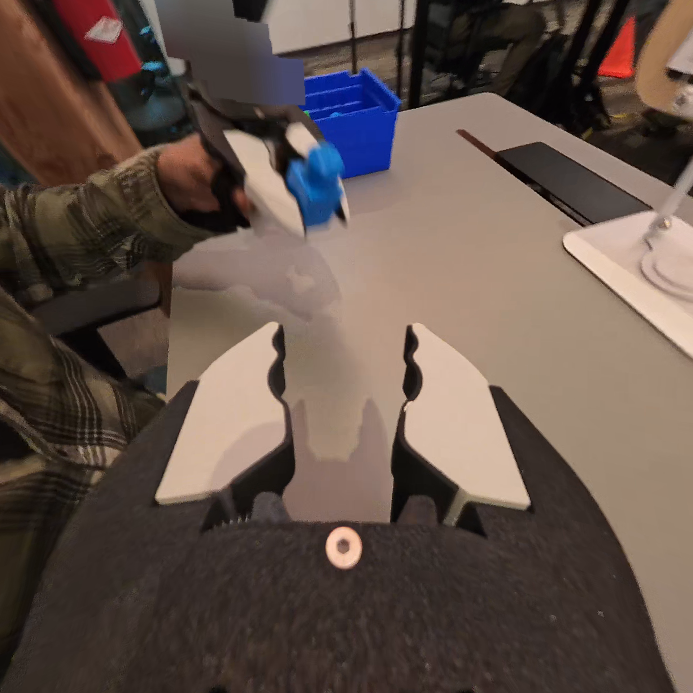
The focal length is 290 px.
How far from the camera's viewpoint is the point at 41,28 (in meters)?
0.483

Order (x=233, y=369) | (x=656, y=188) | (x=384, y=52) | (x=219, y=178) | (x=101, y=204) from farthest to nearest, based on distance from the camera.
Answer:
(x=384, y=52)
(x=656, y=188)
(x=101, y=204)
(x=219, y=178)
(x=233, y=369)

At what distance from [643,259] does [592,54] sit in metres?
2.381

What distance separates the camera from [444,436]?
74 mm

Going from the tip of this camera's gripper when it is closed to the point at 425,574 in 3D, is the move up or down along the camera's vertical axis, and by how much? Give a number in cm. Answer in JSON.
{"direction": "down", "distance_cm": 4.5}

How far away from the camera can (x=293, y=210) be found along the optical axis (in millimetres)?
215

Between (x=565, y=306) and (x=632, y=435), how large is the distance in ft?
0.493

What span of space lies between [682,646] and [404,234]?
17.95 inches

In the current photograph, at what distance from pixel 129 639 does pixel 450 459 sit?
62 millimetres

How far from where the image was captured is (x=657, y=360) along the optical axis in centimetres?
29.1

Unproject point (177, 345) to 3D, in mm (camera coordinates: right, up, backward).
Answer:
(-208, 2, -359)

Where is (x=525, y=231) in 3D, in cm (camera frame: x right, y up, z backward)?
(25.6, 16.5, -41.6)

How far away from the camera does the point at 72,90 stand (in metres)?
0.529

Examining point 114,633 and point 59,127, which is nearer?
point 114,633

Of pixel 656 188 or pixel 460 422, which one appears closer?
pixel 460 422

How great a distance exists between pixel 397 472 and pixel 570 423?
0.269 meters

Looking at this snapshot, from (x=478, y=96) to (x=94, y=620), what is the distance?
98.9 centimetres

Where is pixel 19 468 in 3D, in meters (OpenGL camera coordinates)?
(-0.249, -0.093, -0.221)

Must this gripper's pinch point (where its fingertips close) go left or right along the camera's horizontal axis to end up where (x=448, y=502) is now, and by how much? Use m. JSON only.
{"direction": "right", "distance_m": 0.023}

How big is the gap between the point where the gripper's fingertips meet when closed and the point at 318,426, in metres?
0.168

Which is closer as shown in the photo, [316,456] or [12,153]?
[316,456]

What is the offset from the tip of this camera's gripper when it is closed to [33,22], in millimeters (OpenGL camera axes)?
(-506, 513, -325)

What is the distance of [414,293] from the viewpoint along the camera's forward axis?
37.0 cm

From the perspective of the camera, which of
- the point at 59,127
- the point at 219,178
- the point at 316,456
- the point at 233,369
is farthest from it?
the point at 59,127

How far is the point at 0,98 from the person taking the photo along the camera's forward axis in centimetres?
50.8

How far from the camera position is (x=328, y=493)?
251mm

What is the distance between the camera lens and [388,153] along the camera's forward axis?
20.44 inches
